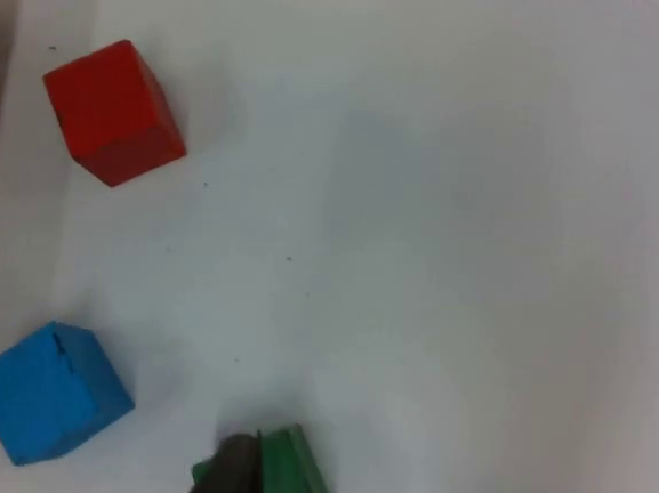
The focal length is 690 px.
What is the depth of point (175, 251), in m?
0.38
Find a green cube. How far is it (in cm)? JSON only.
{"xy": [290, 487], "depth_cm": 30.4}
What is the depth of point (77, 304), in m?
0.38
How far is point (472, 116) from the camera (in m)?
0.37
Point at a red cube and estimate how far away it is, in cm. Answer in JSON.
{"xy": [113, 110], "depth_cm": 34.4}
